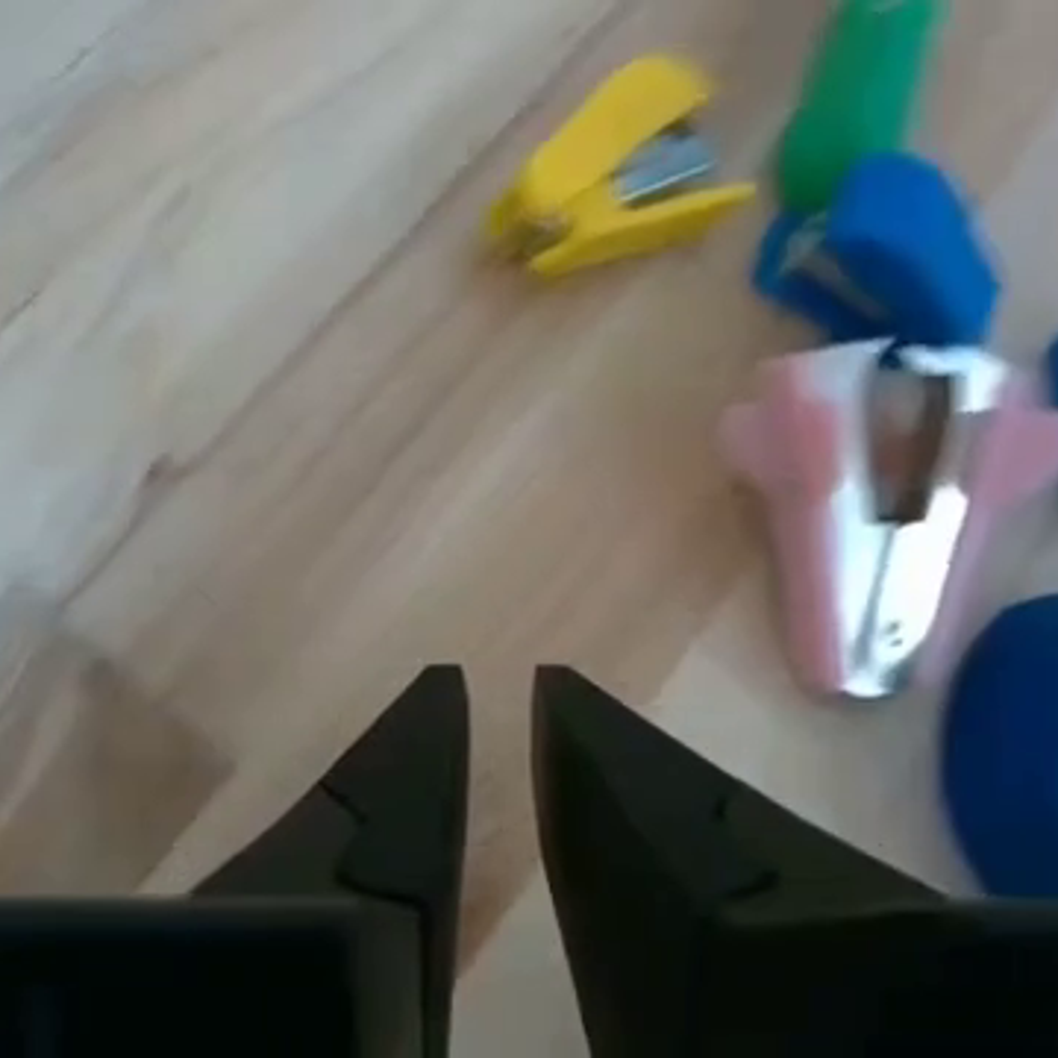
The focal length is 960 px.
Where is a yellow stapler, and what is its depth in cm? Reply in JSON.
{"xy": [615, 195], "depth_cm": 14.6}
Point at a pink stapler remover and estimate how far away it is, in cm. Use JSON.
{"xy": [874, 539], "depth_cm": 14.8}
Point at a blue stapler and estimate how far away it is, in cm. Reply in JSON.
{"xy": [874, 265], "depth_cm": 15.0}
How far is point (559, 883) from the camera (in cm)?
9.2
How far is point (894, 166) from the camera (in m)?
0.152
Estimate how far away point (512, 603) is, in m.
0.147
